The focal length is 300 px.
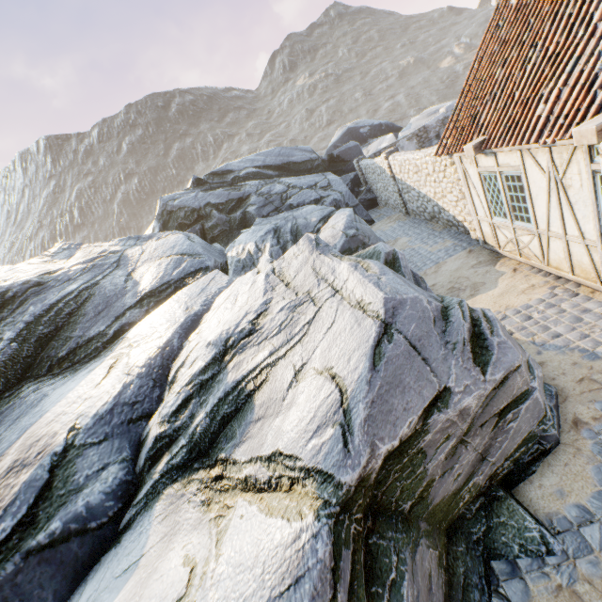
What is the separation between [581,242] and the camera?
18.3 feet

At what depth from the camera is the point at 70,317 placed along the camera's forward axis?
954 centimetres

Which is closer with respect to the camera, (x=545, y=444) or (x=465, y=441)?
(x=465, y=441)

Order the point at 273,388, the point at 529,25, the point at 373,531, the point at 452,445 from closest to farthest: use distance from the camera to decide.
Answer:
the point at 373,531 → the point at 452,445 → the point at 273,388 → the point at 529,25

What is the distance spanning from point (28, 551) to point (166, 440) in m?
1.79

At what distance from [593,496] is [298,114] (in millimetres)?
85349

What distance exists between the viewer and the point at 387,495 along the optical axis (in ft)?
9.25

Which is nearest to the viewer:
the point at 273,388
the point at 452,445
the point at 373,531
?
the point at 373,531

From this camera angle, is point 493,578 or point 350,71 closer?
point 493,578

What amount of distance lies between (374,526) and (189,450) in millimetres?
2578

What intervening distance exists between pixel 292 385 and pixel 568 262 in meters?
6.37

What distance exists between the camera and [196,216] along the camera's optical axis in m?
18.1

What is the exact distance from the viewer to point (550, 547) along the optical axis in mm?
3266

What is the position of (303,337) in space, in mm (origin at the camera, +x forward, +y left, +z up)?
(4035, -32, -485)

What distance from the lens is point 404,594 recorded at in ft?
8.15

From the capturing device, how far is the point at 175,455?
411cm

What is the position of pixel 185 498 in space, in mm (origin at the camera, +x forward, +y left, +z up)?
(3650, 1397, -2390)

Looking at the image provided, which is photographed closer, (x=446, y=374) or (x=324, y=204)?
(x=446, y=374)

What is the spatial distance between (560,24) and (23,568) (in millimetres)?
11739

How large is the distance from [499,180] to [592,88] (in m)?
2.36

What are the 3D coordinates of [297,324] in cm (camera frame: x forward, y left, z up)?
(422, 5, -32)

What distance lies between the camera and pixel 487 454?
3.41 m

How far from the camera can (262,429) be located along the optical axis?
350cm
